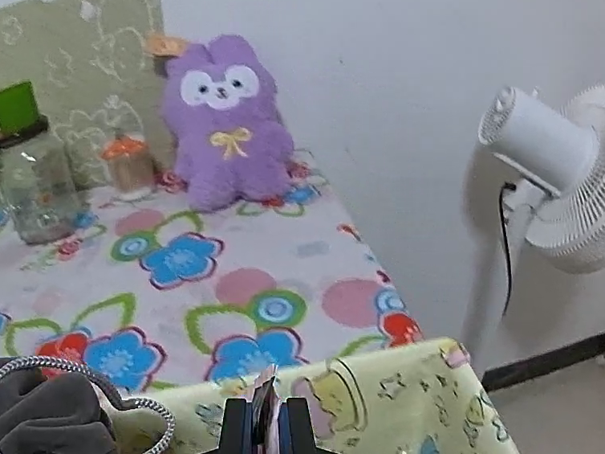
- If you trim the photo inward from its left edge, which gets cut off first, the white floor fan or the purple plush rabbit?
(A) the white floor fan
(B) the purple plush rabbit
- B
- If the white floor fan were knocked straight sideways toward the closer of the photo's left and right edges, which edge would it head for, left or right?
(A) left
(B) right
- B
